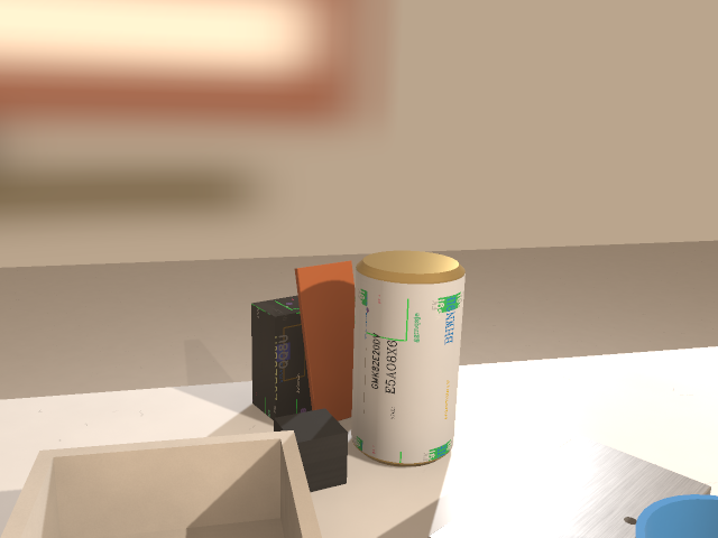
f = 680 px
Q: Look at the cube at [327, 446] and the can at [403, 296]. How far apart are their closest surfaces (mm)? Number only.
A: 20
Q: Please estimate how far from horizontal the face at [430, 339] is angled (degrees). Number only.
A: 90
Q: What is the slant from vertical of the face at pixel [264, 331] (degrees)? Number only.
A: 0
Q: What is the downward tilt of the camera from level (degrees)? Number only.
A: 15
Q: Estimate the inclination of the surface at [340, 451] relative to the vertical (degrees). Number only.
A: 0
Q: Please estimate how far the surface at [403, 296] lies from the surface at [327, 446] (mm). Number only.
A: 95
